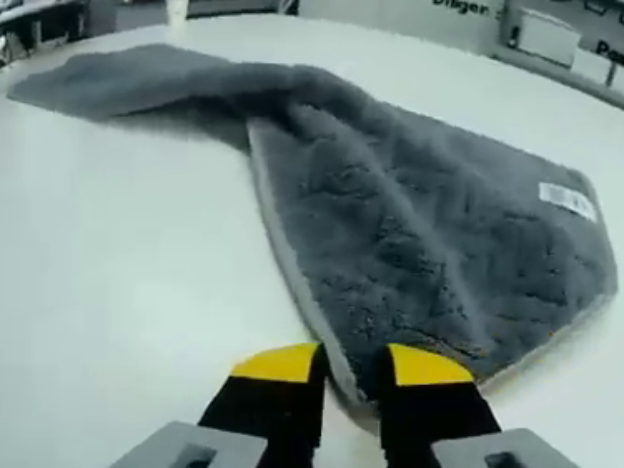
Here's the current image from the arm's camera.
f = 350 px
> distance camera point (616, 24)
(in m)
1.365
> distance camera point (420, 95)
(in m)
0.408
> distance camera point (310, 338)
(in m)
0.137
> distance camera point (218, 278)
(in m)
0.158
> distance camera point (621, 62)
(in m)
1.488
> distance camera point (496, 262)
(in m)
0.156
